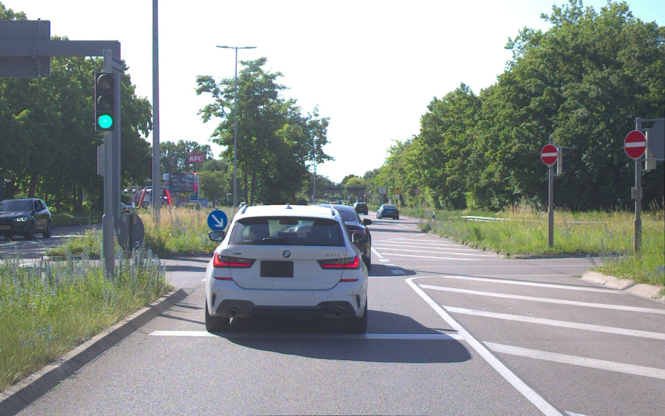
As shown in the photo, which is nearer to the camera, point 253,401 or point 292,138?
point 253,401

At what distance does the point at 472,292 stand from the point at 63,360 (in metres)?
10.8

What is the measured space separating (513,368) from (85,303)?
514cm

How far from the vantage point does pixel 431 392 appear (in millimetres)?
9564

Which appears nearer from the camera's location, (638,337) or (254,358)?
(254,358)

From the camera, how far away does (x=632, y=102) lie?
7409cm

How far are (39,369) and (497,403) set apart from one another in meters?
3.61

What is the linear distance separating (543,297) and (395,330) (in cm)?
588

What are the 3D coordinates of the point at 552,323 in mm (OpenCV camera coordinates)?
(2830, 1518, 15089)

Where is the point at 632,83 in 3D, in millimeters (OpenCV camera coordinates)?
(19001, -7516, 74671)

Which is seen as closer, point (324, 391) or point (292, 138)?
point (324, 391)

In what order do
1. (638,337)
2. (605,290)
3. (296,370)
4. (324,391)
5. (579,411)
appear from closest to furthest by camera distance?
(579,411)
(324,391)
(296,370)
(638,337)
(605,290)

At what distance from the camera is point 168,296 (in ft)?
55.3

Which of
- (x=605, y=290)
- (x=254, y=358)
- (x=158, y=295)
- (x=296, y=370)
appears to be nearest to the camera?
(x=296, y=370)

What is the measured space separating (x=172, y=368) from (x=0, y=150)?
69553 mm

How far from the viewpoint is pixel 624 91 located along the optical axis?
74209 millimetres

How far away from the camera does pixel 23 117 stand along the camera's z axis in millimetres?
75220

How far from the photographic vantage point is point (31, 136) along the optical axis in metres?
75.6

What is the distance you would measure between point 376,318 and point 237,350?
3759 millimetres

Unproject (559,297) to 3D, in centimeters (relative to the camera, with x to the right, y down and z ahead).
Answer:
(372, 152, 1927)

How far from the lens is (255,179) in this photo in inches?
3025

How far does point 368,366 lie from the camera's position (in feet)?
36.2

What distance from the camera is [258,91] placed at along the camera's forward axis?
75.3 m
